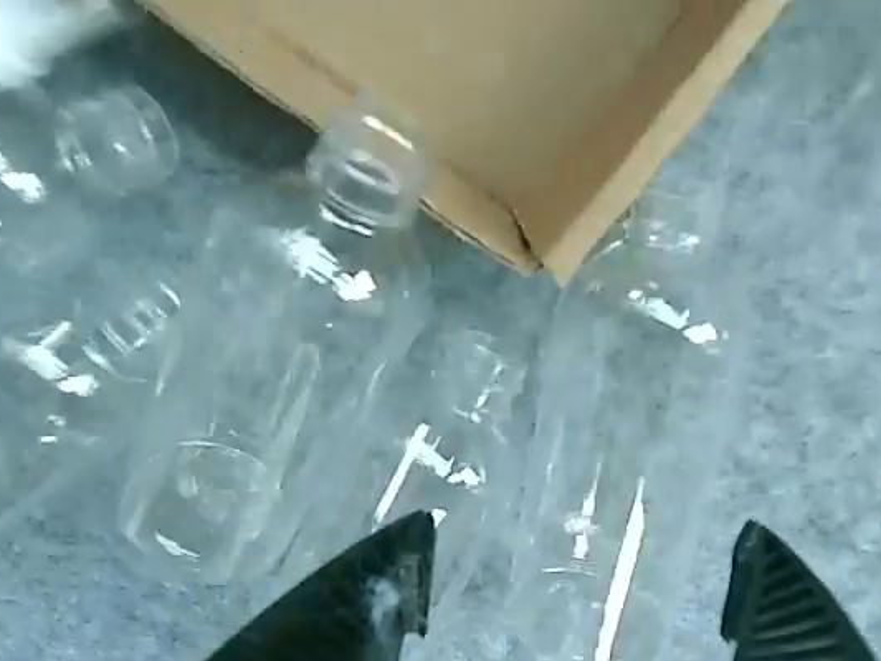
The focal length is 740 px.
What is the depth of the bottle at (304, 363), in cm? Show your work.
Physical size ≈ 5.0 cm
Opposite edges: (191, 296), (369, 402)
Apparent size = √((369 - 191)² + (402 - 296)²) = 207 px
Depth = focal length × physical size / apparent size = 740 × 5.0 / 207 = 17.9 cm
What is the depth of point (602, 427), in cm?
19.2
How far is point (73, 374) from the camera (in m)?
0.188
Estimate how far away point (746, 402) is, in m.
0.189
